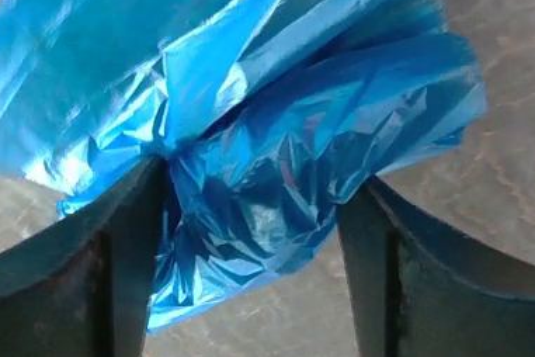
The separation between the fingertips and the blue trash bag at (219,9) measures 6 cm.
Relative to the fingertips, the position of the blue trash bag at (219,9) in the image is higher.
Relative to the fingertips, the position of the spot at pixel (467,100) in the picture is higher.
